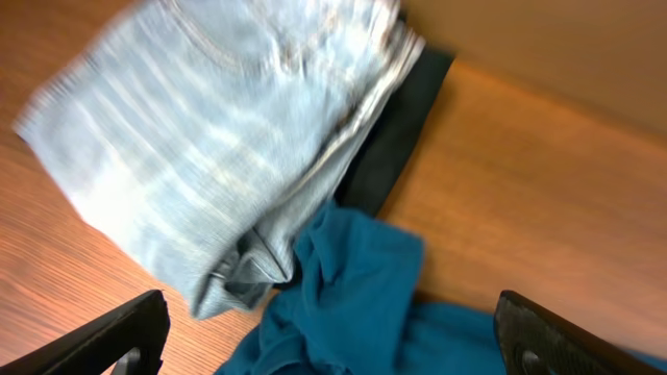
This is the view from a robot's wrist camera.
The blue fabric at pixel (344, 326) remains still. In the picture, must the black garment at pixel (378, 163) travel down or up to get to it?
Down.
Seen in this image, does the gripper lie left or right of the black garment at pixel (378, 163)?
Left.
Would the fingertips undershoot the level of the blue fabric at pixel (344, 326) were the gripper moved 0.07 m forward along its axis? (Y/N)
Y.
